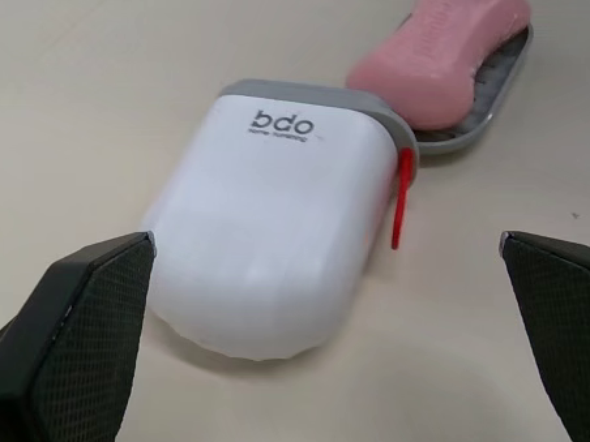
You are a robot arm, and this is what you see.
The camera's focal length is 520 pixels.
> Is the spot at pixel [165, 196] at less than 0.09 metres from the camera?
no
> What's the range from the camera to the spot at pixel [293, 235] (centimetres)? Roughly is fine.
13 centimetres
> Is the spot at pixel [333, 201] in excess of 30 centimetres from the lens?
no
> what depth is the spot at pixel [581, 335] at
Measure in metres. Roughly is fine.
0.08 metres
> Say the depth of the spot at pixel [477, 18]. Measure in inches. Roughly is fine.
7 inches
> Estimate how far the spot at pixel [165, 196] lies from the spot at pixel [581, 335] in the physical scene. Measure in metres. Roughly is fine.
0.11 metres
